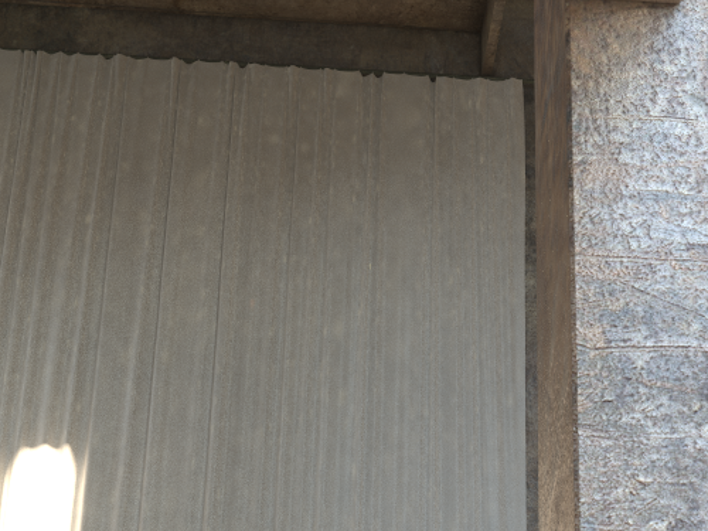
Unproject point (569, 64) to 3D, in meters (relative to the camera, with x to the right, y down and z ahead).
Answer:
(0.61, -0.56, 3.54)

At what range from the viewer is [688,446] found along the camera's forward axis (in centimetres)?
307

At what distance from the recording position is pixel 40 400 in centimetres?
1197

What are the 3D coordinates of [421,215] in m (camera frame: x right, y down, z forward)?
(0.69, -0.49, 12.81)

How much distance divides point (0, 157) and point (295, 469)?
4392 mm

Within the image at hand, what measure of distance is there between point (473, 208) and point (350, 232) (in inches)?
50.9

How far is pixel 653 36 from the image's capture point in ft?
11.8

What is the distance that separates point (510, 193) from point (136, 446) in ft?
14.9

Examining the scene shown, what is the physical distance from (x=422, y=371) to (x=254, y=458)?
5.99ft

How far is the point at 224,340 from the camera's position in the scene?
12.2 meters

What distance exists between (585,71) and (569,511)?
1.25 meters

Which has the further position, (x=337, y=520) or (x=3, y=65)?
(x=3, y=65)

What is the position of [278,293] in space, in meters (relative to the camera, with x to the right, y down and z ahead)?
(-0.74, 0.29, 12.47)

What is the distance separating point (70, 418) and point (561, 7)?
9019mm

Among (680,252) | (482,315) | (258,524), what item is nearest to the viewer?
(680,252)

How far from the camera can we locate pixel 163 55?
13.8m

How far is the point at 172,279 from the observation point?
12.5 m

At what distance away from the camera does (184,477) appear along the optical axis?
38.2ft

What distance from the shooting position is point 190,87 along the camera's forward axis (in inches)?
529

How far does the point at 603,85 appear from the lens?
3.51 metres

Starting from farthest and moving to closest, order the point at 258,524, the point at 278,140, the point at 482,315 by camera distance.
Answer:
the point at 278,140 > the point at 482,315 > the point at 258,524

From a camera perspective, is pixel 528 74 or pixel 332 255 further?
pixel 528 74

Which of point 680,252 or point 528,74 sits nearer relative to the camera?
point 680,252
